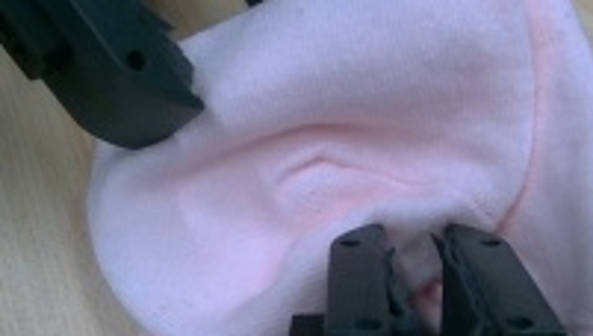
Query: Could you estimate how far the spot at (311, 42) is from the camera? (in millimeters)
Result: 91
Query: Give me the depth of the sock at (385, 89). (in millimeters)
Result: 92
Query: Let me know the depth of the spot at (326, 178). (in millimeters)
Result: 98
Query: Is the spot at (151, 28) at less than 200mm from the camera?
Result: yes
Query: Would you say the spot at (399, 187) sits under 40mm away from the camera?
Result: no
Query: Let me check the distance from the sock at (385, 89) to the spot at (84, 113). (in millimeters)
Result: 48
